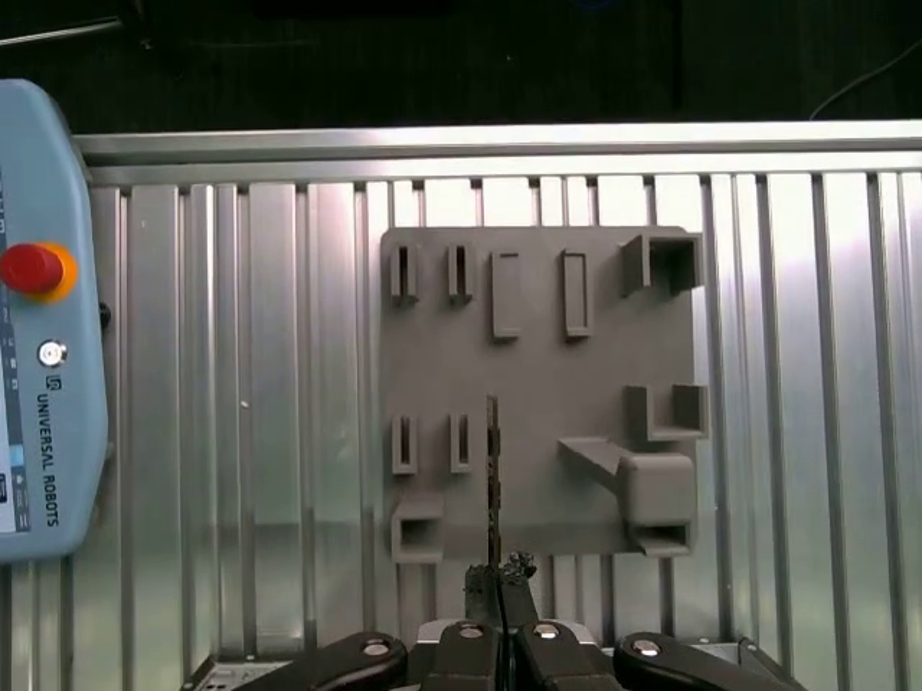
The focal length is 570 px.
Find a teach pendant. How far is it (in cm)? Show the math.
Position in the image: (43, 331)
Edge pixels: (54, 102), (54, 556)
Span in pixels = 556 - 102 = 454 px
Actual span: about 27.9 cm
Depth = focal length * actual span / span in pixels = 570 * 27.9 / 454 = 35.0 cm
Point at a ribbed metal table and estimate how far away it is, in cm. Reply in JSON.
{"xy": [231, 434], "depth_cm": 37.7}
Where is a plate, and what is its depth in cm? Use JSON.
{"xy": [540, 387], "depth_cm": 37.6}
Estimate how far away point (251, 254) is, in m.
0.38
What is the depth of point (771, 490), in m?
0.38
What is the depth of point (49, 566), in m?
0.37
